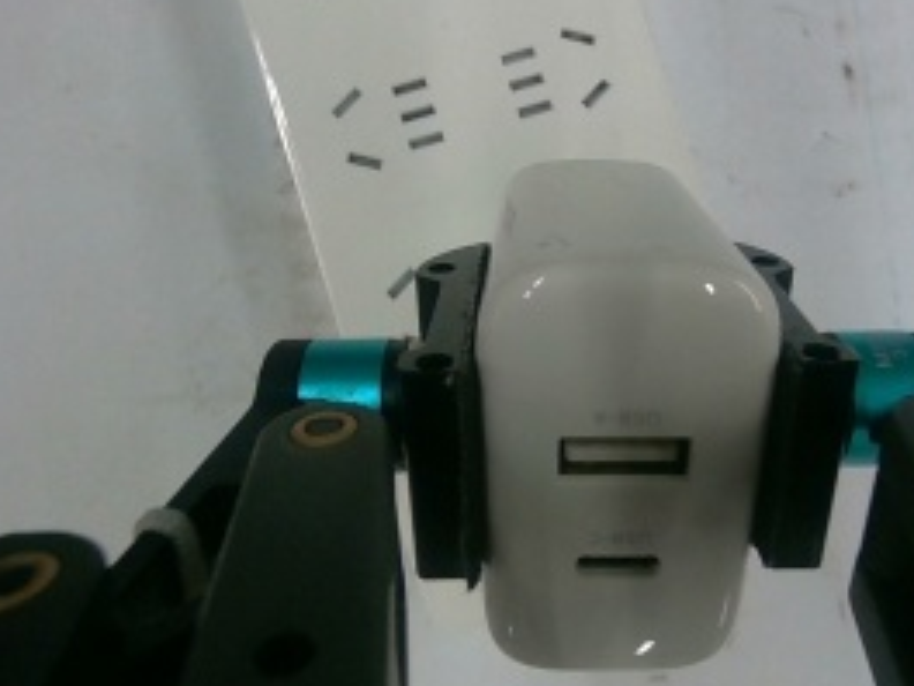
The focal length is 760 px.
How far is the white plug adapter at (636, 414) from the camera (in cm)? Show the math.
Actual span ≈ 2.9 cm
Endpoints: (486, 414), (766, 414)
Span in the image = 766 − 486 = 280 px
Depth = focal length × actual span / span in the image = 760 × 2.9 / 280 = 7.9 cm
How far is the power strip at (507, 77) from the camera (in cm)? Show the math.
Actual span ≈ 8.5 cm
Endpoints: (284, 144), (649, 35)
Span in the image = √((649 − 284)² + (144 − 35)²) = 381 px
Depth = focal length × actual span / span in the image = 760 × 8.5 / 381 = 17.0 cm
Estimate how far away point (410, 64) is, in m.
0.167
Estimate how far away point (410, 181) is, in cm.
16.6
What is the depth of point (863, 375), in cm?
7.8
